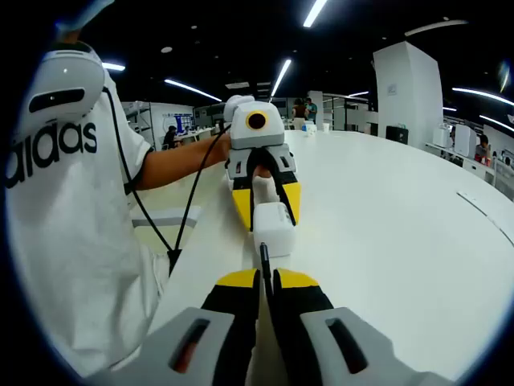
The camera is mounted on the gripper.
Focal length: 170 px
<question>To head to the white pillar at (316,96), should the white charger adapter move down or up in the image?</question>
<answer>up</answer>
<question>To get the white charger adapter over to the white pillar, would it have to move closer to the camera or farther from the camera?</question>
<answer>farther</answer>
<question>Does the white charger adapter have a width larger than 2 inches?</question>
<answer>no</answer>
